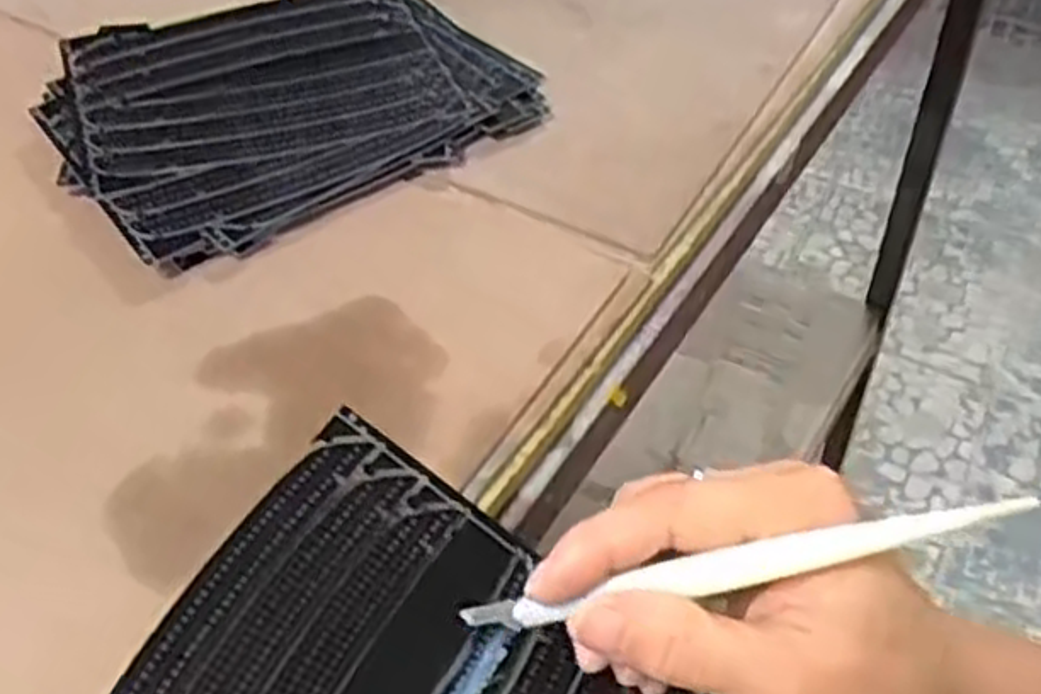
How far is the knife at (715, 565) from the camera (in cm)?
28.5
